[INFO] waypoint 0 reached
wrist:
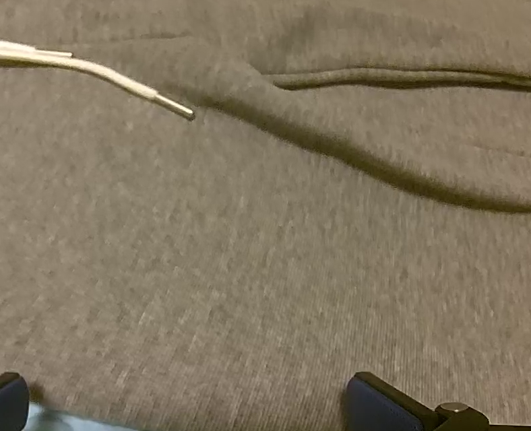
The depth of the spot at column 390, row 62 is 25.1 centimeters.
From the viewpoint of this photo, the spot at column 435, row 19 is 28.2 centimeters away.
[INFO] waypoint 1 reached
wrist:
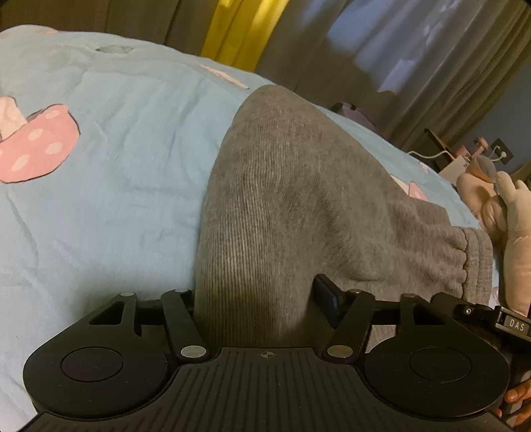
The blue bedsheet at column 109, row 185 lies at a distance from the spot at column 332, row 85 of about 116.3 centimeters.
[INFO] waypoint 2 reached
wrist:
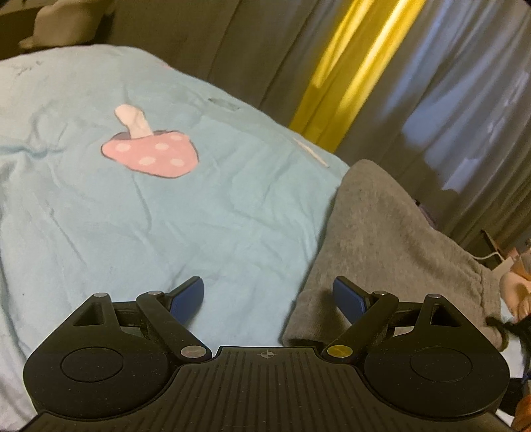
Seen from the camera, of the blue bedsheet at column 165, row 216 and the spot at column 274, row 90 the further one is the spot at column 274, row 90.
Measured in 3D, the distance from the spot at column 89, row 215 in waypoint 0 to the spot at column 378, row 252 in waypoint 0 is 11.7 centimeters.
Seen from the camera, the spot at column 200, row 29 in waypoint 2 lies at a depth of 86.1 centimeters.
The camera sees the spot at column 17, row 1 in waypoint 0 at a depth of 26.5 centimeters.
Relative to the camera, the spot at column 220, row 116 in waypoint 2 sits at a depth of 37.0 centimeters.
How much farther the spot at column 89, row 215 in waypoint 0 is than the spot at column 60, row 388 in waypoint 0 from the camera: 4.6 centimeters.
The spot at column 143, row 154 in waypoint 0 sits 21.5 centimeters from the camera.
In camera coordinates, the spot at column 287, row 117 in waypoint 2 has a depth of 110.3 centimeters.
